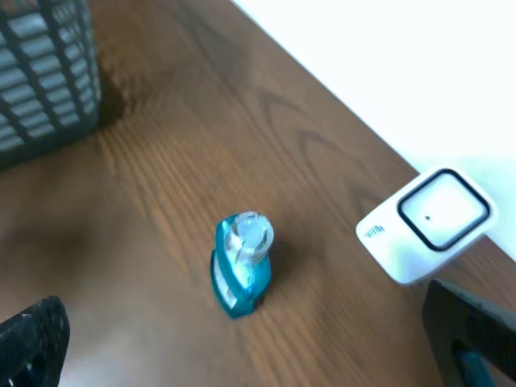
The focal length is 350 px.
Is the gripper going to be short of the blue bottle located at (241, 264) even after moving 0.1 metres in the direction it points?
Yep.

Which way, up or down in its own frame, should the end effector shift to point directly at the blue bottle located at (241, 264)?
Down.

